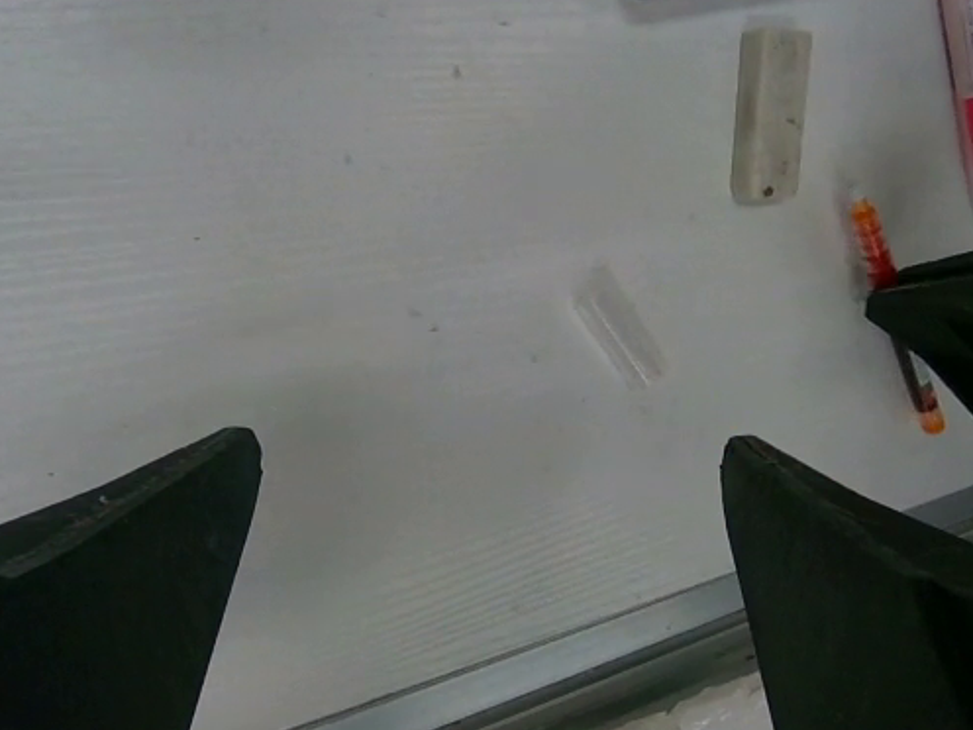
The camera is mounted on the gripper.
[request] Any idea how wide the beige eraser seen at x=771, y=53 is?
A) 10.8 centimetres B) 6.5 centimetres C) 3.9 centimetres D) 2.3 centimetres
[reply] D)
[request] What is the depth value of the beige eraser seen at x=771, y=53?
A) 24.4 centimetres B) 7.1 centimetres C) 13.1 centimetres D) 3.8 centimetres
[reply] A)
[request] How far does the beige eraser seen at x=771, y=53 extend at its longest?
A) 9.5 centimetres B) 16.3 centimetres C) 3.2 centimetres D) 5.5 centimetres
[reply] D)
